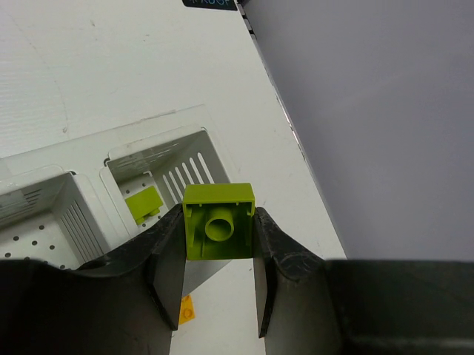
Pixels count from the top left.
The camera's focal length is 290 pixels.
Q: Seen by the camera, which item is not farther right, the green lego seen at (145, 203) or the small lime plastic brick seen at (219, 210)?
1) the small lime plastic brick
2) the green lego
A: 2) the green lego
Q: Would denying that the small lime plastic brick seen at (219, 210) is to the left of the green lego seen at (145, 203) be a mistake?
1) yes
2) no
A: 2) no
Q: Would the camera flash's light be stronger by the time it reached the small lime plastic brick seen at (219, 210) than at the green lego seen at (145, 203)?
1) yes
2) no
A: 1) yes
